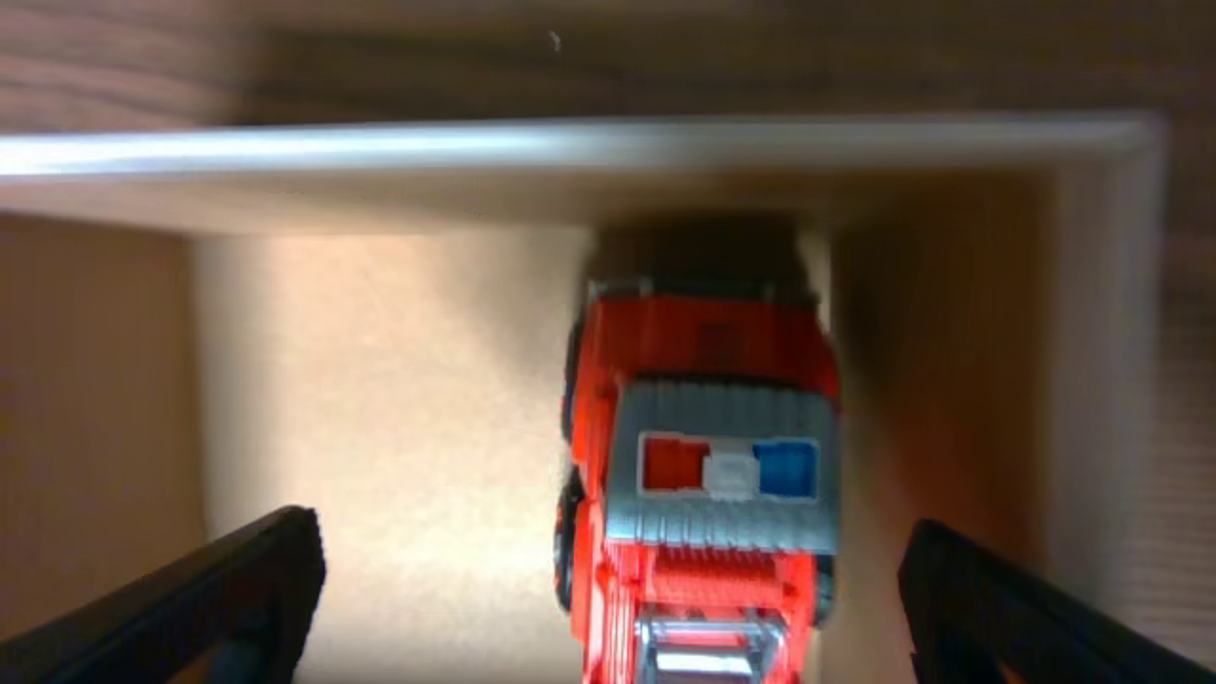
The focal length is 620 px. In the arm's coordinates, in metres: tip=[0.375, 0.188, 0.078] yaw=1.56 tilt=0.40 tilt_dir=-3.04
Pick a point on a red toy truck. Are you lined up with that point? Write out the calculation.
Red toy truck: at (698, 506)
Where the gripper would land: (604, 544)
Offset right in the picture ≈ 0.015 m
Offset up in the picture ≈ 0.007 m
Picture right, in the arm's axes = (cos(yaw), sin(yaw)) = (cos(1.56), sin(1.56)) = (0.011, 1.000)
Picture up, in the arm's axes = (-sin(yaw), cos(yaw)) = (-1.000, 0.011)
Move = offset right * picture right + offset up * picture up = 0.015 * (0.011, 1.000) + 0.007 * (-1.000, 0.011) = (-0.007, 0.015) m
Target = tip + move = (0.375, 0.188) + (-0.007, 0.015) = (0.368, 0.203) m
Length of the move = sqrt((-0.007)^2 + 0.015^2) = 0.017 m
Lined up (within 0.02 m)? 0.017 < 0.02, so yes
